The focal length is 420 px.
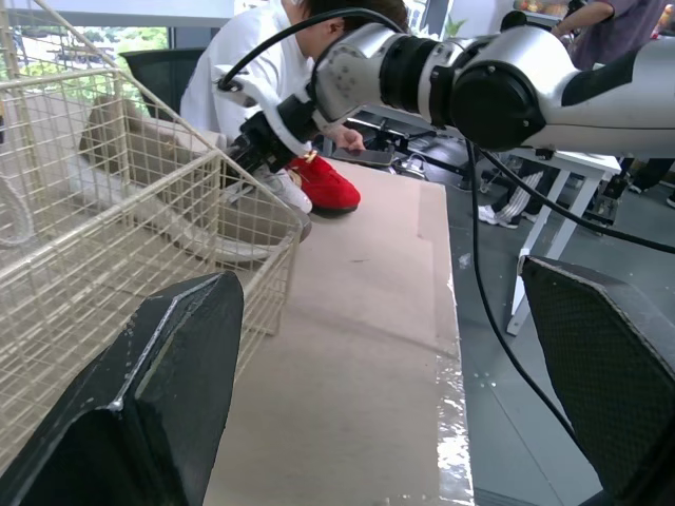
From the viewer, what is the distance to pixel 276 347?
0.320m

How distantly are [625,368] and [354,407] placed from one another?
24.1cm

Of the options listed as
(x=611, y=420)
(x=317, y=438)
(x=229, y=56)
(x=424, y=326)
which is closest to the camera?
(x=611, y=420)

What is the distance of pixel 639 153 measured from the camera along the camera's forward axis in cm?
26.3

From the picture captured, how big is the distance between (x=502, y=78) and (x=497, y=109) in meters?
0.020

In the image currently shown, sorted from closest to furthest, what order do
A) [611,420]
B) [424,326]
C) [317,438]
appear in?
[611,420]
[317,438]
[424,326]

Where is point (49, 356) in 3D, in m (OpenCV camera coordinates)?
(-0.188, 0.067, 0.268)

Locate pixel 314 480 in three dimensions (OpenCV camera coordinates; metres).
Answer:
(-0.014, 0.130, 0.237)

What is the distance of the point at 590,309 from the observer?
7.3 cm

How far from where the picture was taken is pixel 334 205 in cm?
53.7

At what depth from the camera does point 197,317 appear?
0.072 meters

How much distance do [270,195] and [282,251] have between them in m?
0.040

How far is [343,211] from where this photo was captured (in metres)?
0.540

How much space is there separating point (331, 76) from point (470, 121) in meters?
0.125

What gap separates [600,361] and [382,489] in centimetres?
20.8

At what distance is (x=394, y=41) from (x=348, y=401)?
0.273 metres

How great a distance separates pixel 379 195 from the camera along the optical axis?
1.988ft

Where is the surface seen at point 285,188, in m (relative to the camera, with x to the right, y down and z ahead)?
(-0.057, -0.068, 0.440)

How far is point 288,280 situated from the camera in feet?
1.075

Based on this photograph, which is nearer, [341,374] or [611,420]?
[611,420]

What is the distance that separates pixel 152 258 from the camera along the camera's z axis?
0.369m

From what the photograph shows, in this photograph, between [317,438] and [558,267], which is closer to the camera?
[558,267]

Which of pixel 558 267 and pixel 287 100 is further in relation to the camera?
pixel 287 100
